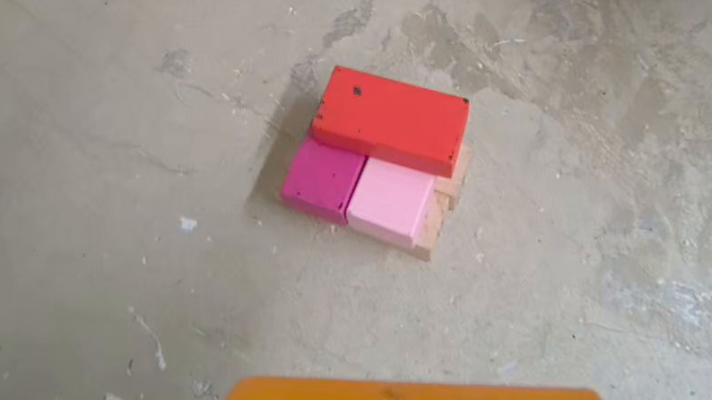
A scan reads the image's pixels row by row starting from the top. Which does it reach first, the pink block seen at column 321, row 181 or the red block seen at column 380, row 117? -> the red block
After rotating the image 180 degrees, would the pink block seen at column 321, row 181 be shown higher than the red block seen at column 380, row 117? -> yes
